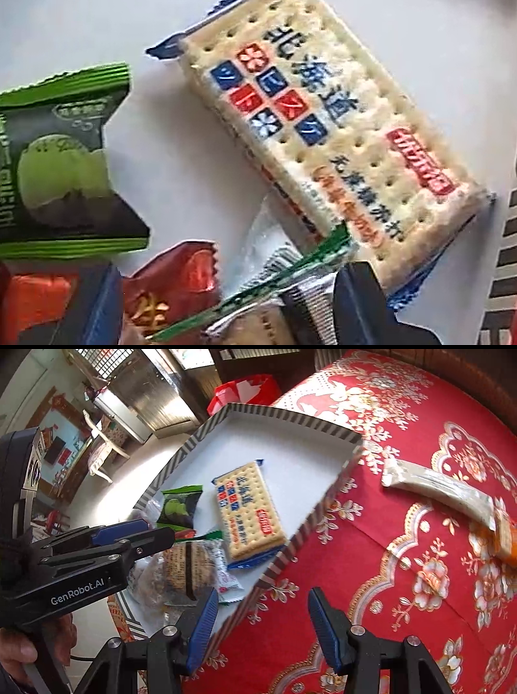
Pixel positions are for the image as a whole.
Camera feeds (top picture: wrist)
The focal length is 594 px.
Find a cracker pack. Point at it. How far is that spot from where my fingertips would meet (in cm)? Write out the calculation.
Where the fingertips would meet: at (224, 291), depth ≈ 13.1 cm
Cracker pack: at (329, 125), depth ≈ 19.2 cm
Ahead = object depth − fingertip depth = 19.2 − 13.1 = 6.1 cm
Right of the fingertips ≈ 3.4 cm
Down from the fingertips ≈ -3.9 cm
Straight-line distance = √(ahead² + right² + down²) = √(6.1² + 3.4² + (-3.9)²) = 8.0 cm
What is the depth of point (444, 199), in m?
0.188
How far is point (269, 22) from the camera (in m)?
0.203
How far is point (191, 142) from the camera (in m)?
0.205
